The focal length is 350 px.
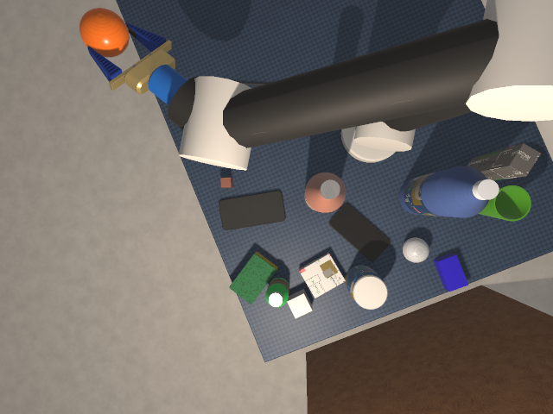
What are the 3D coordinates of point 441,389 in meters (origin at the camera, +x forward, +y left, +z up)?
(0.966, -0.459, -0.507)

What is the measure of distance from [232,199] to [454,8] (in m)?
0.690

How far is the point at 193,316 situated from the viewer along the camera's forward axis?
1.617m

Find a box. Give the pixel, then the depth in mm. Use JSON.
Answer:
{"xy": [321, 275], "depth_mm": 809}

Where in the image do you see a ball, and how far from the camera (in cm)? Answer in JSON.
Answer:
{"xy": [416, 250], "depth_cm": 76.5}

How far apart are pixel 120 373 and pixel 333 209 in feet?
5.011

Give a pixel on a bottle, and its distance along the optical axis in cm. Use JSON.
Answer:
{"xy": [326, 191], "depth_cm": 53.6}

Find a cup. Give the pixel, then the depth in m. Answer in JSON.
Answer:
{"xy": [509, 203], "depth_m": 0.750}

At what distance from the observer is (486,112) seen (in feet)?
1.291

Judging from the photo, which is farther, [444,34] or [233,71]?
[233,71]

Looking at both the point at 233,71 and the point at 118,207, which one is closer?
the point at 233,71

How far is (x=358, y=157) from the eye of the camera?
0.799 metres

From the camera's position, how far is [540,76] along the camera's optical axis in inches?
12.02

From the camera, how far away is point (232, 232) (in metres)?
0.852

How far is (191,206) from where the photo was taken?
161.8cm

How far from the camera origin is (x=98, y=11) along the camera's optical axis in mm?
522

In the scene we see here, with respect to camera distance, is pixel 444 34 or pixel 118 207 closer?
pixel 444 34

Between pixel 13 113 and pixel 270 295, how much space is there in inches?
67.05

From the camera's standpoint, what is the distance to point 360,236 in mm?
821

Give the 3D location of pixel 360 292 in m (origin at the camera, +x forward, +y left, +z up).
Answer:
(0.714, -0.173, -0.176)

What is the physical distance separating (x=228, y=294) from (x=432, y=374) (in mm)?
894
